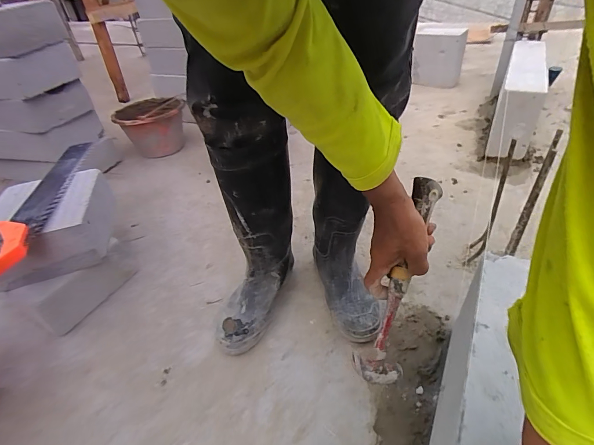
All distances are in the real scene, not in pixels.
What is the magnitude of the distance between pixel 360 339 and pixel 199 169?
0.775m

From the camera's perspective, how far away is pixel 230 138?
0.439 metres

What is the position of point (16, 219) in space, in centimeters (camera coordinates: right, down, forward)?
(-50.2, -0.6, 61.2)

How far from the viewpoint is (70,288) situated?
673 mm

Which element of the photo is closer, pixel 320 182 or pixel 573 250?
pixel 573 250

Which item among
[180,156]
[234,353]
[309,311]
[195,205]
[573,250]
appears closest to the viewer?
[573,250]

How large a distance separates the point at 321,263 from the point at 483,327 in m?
0.320

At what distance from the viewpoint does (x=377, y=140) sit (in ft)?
1.234

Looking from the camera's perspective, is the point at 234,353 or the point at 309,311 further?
the point at 309,311

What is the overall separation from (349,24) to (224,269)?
554 millimetres

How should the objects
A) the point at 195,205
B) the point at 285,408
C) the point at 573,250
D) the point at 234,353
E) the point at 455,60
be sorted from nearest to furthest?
the point at 573,250 < the point at 285,408 < the point at 234,353 < the point at 195,205 < the point at 455,60

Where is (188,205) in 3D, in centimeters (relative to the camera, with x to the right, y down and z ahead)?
(-31.1, -4.9, 98.2)

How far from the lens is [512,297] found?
0.410m

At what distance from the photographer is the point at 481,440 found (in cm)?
29.2

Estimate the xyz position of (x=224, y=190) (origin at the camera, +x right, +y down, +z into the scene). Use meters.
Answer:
(-0.112, -0.049, 0.527)

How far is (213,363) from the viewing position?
602mm

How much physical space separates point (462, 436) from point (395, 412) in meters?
0.241

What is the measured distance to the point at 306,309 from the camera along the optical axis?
0.677 m

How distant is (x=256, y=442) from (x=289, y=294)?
27.7 cm

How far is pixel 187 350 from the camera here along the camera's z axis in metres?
0.629

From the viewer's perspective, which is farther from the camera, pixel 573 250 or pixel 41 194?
pixel 41 194

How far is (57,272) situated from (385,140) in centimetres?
64.2

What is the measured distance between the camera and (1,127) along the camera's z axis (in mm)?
1019
